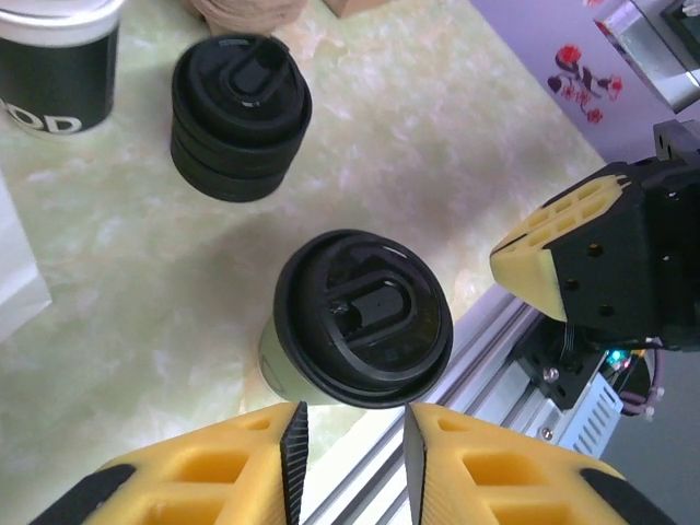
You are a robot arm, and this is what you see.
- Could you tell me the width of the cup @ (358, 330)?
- 84 millimeters
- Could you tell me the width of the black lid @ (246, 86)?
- 73 millimeters
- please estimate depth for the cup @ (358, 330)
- 185 millimeters
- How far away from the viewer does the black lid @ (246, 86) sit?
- 262 millimeters
